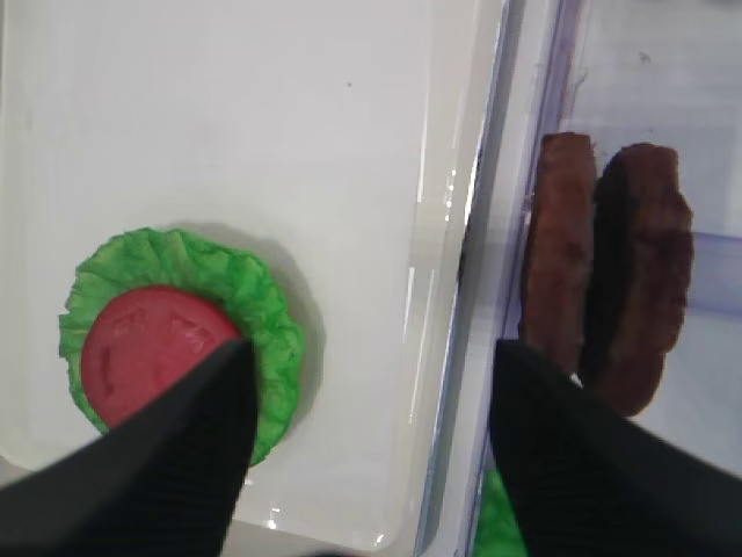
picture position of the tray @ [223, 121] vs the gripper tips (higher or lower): higher
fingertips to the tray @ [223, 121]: 186 mm
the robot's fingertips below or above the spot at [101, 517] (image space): above
